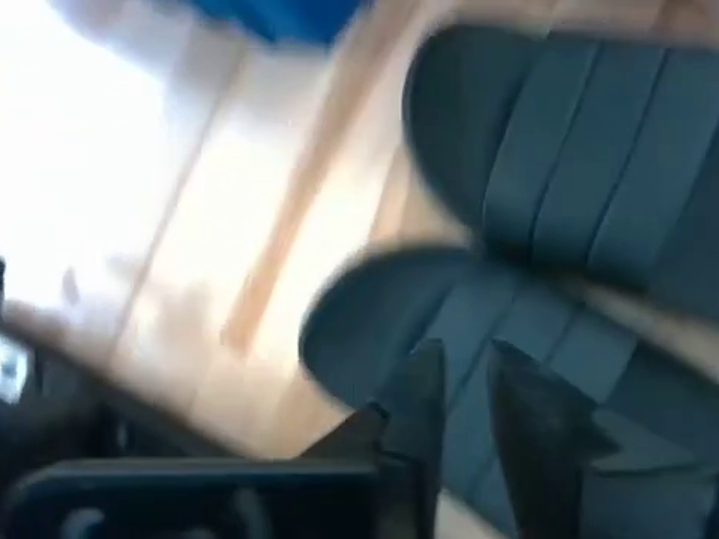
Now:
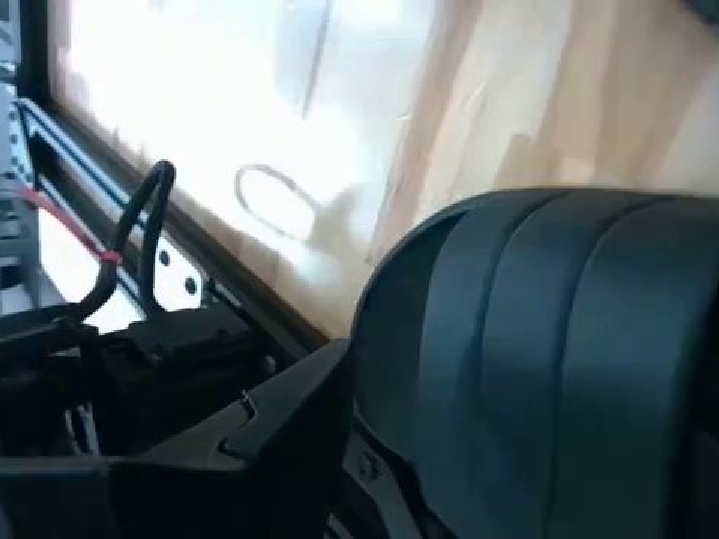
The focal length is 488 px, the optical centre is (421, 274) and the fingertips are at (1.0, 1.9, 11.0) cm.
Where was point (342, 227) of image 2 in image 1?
[196, 323]
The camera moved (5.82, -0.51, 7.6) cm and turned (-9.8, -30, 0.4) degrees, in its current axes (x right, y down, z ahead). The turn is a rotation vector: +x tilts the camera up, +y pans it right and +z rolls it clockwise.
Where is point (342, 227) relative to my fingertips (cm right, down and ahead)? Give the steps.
Same point in image 1: (196, 323)
Lens distortion: small
Corrected for the turn = (196, 323) rotated by (9.8, 30, -0.4) degrees = (467, 237)
Disparity in x = 467 - 342 = 125 px
Pixels from centre = 467 - 421 = 46 px
Depth = (focal length · move right - pixels from centre · move ahead) / disparity = (488 · 5.82 - 46 · 7.6) / 125 = (2840.16 - 349.6) / 125 = 2490.56 / 125 = 19.9 cm
Right of the camera = (x - centre x) · depth / focal length = (342 - 421) · 19.9 / 488 = -3.2 cm
Down from the camera = (y - centre y) · depth / focal length = (227 - 274) · 19.9 / 488 = -1.9 cm
Offset = (right, down, depth) - fingertips = (-3.2, -1.9, 19.9) - (1.0, 1.9, 11.0) = (-4.2, -3.8, 8.9) cm
Between the fingers? no
